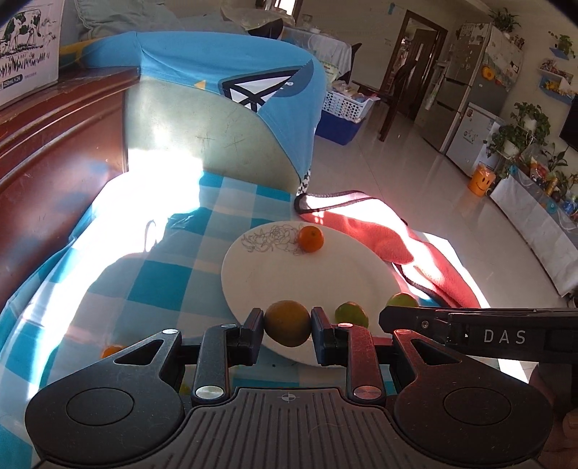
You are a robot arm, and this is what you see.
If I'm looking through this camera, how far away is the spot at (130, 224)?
Roughly 0.300 m.
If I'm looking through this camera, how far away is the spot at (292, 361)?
Roughly 0.223 m.
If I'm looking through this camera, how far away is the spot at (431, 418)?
Roughly 0.046 m.
